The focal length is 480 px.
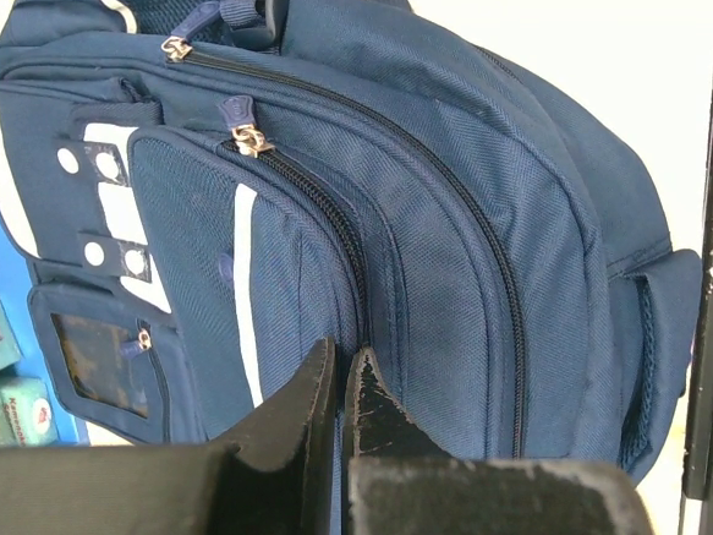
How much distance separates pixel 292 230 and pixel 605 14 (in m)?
0.257

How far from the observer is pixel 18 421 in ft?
1.475

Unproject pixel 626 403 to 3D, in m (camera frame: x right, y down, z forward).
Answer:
(0.129, 0.065, 0.221)

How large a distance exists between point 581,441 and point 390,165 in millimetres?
137

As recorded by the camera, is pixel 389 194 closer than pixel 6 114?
Yes

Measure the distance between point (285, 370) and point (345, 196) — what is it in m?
0.061

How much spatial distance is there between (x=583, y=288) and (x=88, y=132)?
0.231 m

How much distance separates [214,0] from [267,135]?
0.098 metres

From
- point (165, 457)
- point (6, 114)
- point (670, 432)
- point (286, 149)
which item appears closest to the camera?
point (165, 457)

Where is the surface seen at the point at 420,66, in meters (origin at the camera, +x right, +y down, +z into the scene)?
(0.024, -0.075, 0.179)

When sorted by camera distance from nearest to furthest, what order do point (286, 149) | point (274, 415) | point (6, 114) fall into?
point (274, 415), point (286, 149), point (6, 114)

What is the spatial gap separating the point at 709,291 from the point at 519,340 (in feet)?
0.710

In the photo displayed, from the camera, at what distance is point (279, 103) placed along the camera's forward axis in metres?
0.177

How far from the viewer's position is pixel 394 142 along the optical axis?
0.526ft

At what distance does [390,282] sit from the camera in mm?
160

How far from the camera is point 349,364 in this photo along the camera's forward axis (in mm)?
121

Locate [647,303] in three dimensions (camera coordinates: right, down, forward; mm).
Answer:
(134, 16, 214)

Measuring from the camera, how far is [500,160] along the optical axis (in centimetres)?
16.6

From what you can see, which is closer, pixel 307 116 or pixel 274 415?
pixel 274 415

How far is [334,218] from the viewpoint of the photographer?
0.151m

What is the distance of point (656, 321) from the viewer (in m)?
0.212

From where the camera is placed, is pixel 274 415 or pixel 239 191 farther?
pixel 239 191

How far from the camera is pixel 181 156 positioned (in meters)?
0.168
